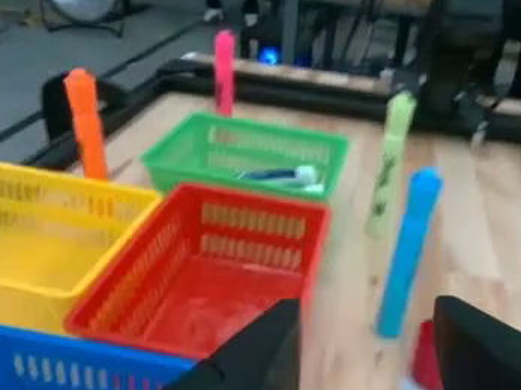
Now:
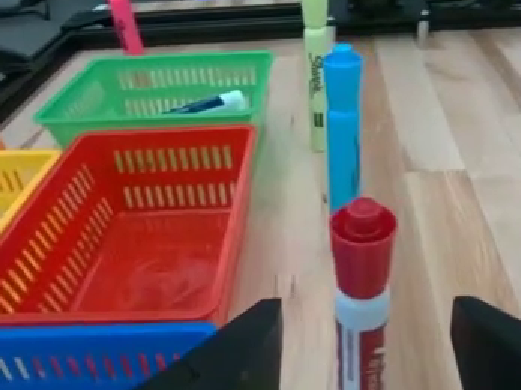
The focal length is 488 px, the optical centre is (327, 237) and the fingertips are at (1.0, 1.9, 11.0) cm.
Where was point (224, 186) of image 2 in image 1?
[289, 252]
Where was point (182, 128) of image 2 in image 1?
[268, 196]
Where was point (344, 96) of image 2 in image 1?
[423, 209]
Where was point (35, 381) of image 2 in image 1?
out of view
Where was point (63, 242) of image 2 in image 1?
[149, 274]
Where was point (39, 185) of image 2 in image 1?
[145, 222]
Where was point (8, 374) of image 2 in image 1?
[91, 382]
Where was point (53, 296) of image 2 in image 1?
[133, 321]
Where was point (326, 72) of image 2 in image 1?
[414, 188]
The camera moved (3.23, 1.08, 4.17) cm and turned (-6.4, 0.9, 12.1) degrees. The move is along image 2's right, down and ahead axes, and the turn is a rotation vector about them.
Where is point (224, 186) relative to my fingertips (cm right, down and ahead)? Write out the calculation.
Same point in image 1: (289, 252)
Lens distortion: small
With the camera's turn undone = (289, 252) rotated by (6.4, -0.9, -12.1) degrees = (280, 206)
Shift in x = 280 - 224 = 56 px
Pixels from centre = 280 - 327 = -47 px
Depth = (focal length * move right - pixels from centre * move ahead) / shift = (488 * 3.23 - (-47) * 4.17) / 56 = (1576.24 - (-195.99)) / 56 = 1772.23 / 56 = 31.6 cm
Right of the camera = (x - centre x) * depth / focal length = (224 - 327) * 31.6 / 488 = -6.7 cm
Down from the camera = (y - centre y) * depth / focal length = (186 - 237) * 31.6 / 488 = -3.3 cm
Offset = (right, down, depth) - fingertips = (-6.7, -3.3, 31.6) - (1.0, 1.9, 11.0) = (-7.7, -5.2, 20.6) cm
Would closing now pinch that exact spot? no
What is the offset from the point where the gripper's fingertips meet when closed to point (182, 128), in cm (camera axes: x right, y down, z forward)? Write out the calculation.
Same point in image 1: (268, 196)
Lens distortion: small
With the camera's turn undone = (268, 196) rotated by (6.4, -0.9, -12.1) degrees = (246, 155)
Shift in x = 246 - 182 = 64 px
Pixels from centre = 246 - 327 = -81 px
Depth = (focal length * move right - pixels from centre * move ahead) / shift = (488 * 3.23 - (-81) * 4.17) / 64 = (1576.24 - (-337.77)) / 64 = 1914.01 / 64 = 29.9 cm
Right of the camera = (x - centre x) * depth / focal length = (182 - 327) * 29.9 / 488 = -8.9 cm
Down from the camera = (y - centre y) * depth / focal length = (128 - 237) * 29.9 / 488 = -6.7 cm
Offset = (right, down, depth) - fingertips = (-8.9, -6.7, 29.9) - (1.0, 1.9, 11.0) = (-9.9, -8.6, 18.9) cm
Would closing now pinch that exact spot? no
